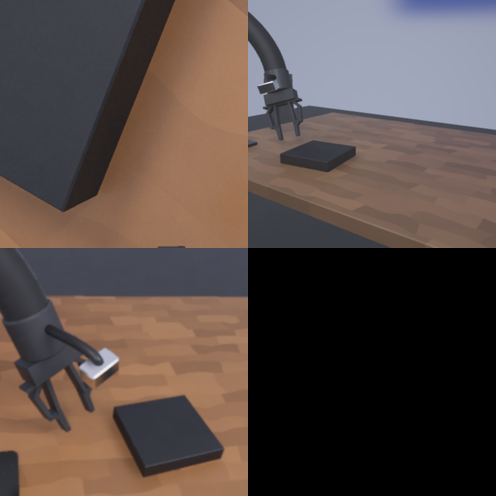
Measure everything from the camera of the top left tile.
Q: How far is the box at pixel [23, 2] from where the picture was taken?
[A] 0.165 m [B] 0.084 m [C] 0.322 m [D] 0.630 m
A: [A]
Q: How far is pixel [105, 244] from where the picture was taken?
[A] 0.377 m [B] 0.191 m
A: [B]
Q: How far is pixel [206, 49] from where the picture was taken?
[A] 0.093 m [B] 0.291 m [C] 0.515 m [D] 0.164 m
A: [D]
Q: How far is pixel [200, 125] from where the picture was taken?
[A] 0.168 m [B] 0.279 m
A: [A]
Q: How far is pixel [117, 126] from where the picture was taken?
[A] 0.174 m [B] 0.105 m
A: [A]
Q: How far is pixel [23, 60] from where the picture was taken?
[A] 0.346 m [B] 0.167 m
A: [B]
